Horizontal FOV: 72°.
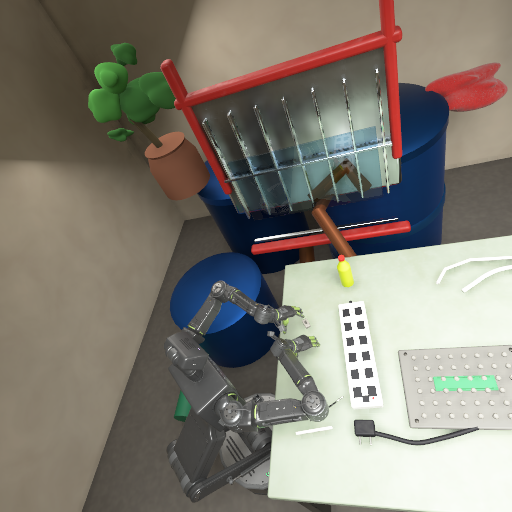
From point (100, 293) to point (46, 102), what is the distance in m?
1.46

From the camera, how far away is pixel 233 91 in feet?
5.45

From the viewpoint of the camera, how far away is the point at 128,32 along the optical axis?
2.72m

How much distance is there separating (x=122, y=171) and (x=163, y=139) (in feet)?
3.29

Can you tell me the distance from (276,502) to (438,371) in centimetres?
126.2

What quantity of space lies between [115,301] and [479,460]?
261.0 cm

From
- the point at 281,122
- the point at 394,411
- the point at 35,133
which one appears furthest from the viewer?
the point at 35,133

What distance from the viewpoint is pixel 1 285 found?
2082 millimetres

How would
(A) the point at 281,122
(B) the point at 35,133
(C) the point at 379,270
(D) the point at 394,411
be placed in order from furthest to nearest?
1. (B) the point at 35,133
2. (C) the point at 379,270
3. (A) the point at 281,122
4. (D) the point at 394,411

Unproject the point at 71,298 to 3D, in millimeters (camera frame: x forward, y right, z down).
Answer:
(2534, -1320, 304)

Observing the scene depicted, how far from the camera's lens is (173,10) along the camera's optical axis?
257.3 centimetres

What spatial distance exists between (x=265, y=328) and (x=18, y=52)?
2544 millimetres

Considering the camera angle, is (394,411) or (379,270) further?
(379,270)

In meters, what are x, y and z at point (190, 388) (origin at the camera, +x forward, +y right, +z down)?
(1.454, -0.269, 0.544)

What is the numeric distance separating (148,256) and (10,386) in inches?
64.26

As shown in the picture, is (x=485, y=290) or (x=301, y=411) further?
(x=485, y=290)

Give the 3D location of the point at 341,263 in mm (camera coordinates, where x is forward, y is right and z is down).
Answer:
(1804, 435, 38)

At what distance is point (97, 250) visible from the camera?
2833 mm

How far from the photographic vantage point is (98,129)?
3036 mm

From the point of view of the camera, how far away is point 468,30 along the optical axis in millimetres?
2462

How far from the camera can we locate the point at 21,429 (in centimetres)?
207.6

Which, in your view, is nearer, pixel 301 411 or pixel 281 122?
pixel 301 411

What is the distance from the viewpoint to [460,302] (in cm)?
165.7
